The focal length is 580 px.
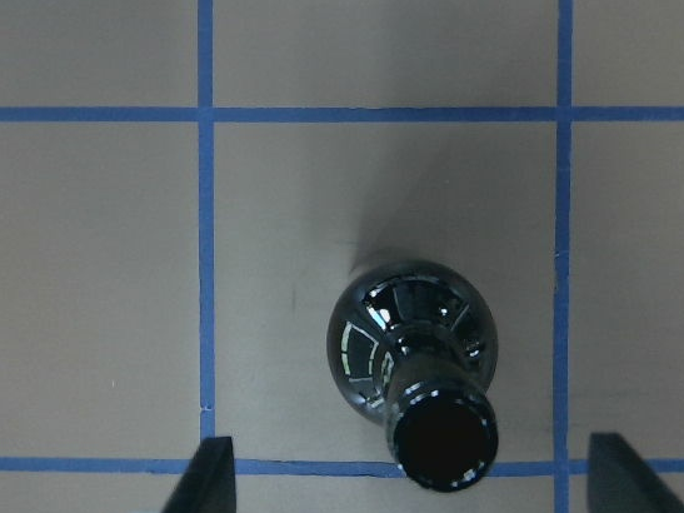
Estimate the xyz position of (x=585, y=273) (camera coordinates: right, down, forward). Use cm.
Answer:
(16.4, 1.1, 38.4)

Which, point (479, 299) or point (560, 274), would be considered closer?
point (479, 299)

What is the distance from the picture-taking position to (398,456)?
142 mm

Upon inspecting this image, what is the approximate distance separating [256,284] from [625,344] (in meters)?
0.252

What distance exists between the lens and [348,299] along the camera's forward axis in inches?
9.49

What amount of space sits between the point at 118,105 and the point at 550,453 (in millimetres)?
374

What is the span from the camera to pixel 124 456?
0.404m

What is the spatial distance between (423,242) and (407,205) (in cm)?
2.7

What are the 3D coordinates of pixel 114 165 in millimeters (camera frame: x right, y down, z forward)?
(-152, -61, 391)

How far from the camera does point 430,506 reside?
1.305 feet

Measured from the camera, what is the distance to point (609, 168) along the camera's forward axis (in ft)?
1.240

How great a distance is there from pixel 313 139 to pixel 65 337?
0.214 metres

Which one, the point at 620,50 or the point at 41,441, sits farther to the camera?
the point at 41,441

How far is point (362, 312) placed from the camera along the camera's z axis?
233 mm

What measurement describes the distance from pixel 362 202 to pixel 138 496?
252 mm

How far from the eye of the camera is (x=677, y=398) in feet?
1.268

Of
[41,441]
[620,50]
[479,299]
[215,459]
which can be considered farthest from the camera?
[41,441]

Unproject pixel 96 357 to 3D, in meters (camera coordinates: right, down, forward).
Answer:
(-0.166, 0.068, 0.400)

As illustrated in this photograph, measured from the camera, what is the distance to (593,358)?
0.387 m

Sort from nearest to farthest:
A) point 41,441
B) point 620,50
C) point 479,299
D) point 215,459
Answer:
1. point 215,459
2. point 479,299
3. point 620,50
4. point 41,441

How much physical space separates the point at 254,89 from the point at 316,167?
0.217 ft

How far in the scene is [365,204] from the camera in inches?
15.22

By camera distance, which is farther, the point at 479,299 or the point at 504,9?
the point at 504,9
